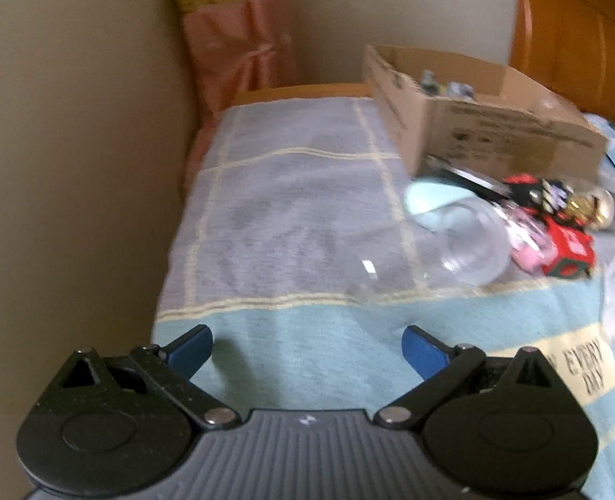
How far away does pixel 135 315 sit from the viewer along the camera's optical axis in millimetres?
441

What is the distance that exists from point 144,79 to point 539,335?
0.632 metres

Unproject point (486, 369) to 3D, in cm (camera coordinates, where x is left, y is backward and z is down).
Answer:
(-5.7, -7.7, 3.8)

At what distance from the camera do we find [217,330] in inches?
6.17

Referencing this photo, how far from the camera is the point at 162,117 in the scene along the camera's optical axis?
0.499 m

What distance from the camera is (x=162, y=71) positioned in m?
0.463

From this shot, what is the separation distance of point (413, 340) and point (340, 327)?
4.5 centimetres

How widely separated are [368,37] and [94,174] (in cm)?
83.4

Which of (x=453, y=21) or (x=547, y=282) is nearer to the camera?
(x=547, y=282)

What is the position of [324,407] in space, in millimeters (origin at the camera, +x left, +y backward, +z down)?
(-8, -129, 75)

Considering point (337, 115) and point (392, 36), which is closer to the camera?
point (337, 115)

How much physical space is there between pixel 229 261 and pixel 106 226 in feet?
1.036

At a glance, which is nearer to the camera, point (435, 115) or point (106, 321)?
point (435, 115)

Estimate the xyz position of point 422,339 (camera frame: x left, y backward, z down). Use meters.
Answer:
(-0.048, -0.114, 0.037)

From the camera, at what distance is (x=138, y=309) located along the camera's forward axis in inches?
17.78

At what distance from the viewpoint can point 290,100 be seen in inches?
14.08

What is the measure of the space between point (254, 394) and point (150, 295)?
0.444 metres

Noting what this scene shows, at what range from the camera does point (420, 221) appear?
0.654 feet

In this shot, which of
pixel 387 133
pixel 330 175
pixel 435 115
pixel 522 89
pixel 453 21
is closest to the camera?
pixel 435 115

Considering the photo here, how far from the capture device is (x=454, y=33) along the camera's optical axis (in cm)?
67.6

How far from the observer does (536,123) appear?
0.182m

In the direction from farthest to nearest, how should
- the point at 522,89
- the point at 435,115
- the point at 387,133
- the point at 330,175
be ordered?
the point at 522,89, the point at 387,133, the point at 330,175, the point at 435,115

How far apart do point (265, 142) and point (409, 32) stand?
0.795 m
